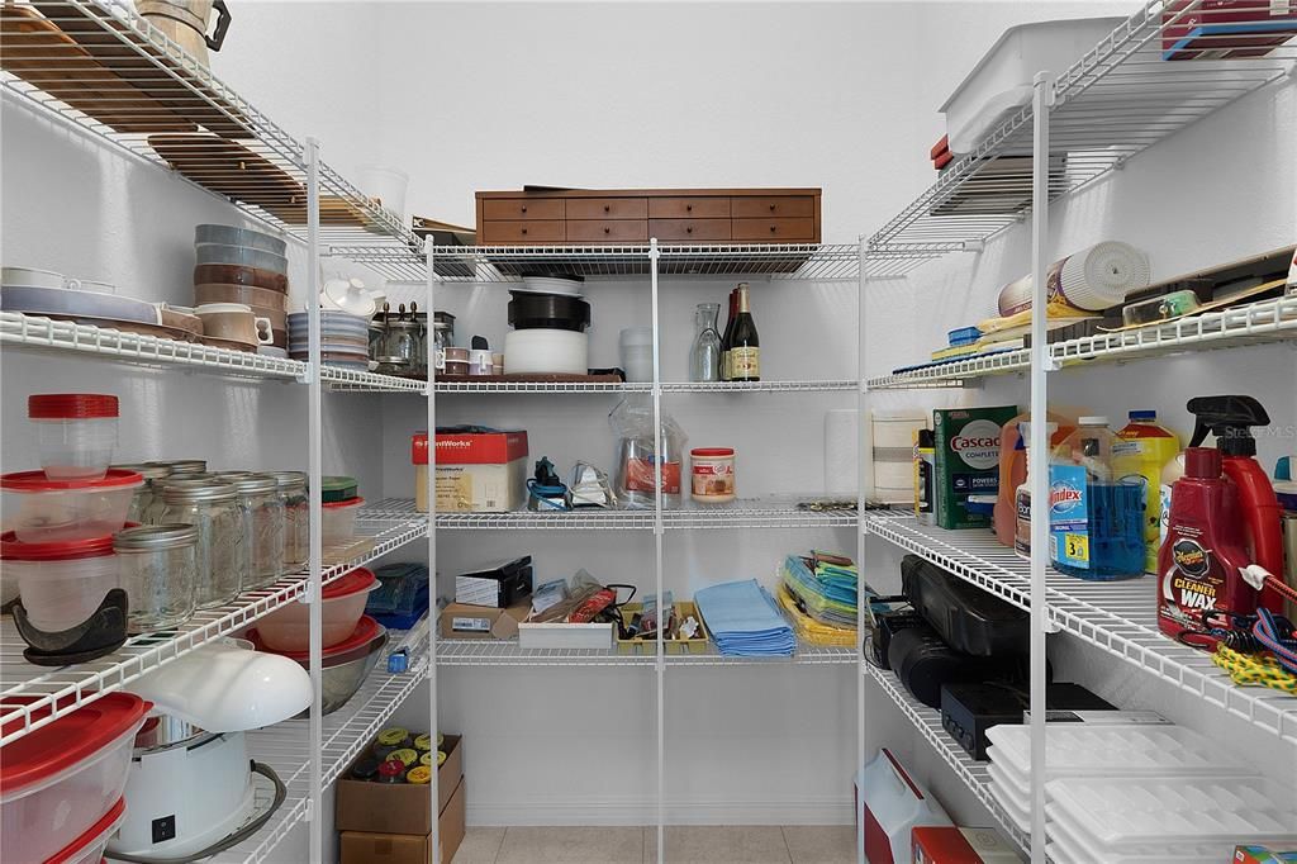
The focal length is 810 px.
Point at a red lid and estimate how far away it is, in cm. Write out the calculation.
Position in the image: (332, 650)
Endpoints: (259, 650), (381, 634)
Span in the image = sqrt((381 - 259)^2 + (650 - 634)^2) = 123 px
Physical span: about 21.9 cm
Depth = focal length * physical span / span in the image = 810 * 21.9 / 123 = 144.2 cm
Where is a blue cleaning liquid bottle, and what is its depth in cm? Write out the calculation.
Position in the image: (1093, 508)
Endpoints: (1081, 418), (1105, 580)
Span in the image = sqrt((1105 - 1081)^2 + (580 - 418)^2) = 164 px
Physical span: about 22.4 cm
Depth = focal length * physical span / span in the image = 810 * 22.4 / 164 = 110.6 cm
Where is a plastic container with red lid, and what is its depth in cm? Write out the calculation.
Position in the image: (331, 609)
Endpoints: (264, 644), (378, 584)
Span in the image = sqrt((378 - 264)^2 + (644 - 584)^2) = 129 px
Physical span: about 21.4 cm
Depth = focal length * physical span / span in the image = 810 * 21.4 / 129 = 134.4 cm
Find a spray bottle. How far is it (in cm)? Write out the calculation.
Position in the image: (1246, 476)
Endpoints: (1221, 395), (1281, 613)
Span in the image = sqrt((1281 - 1221)^2 + (613 - 395)^2) = 226 px
Physical span: about 24.0 cm
Depth = focal length * physical span / span in the image = 810 * 24.0 / 226 = 86.0 cm
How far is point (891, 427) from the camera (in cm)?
186.0
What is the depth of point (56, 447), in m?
0.874
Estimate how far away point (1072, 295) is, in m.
1.155
